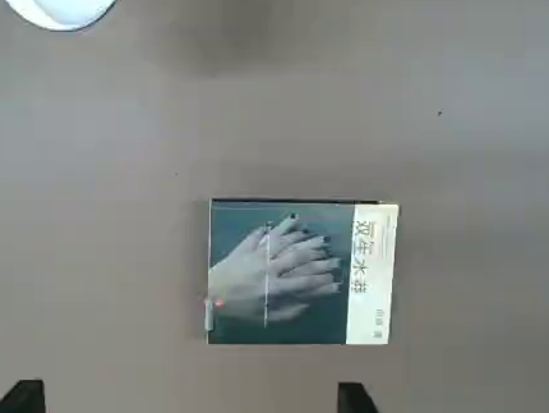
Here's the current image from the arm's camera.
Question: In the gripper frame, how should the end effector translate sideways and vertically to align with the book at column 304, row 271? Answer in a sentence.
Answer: Aligning the claw with the book at column 304, row 271 in the gripper's frame takes 3.8 inches to the right and 1.9 inches down.

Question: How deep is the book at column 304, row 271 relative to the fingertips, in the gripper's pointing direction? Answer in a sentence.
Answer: Counting only the direction the gripper points, the book at column 304, row 271 is ahead of the jaw tips by 15.8 inches.

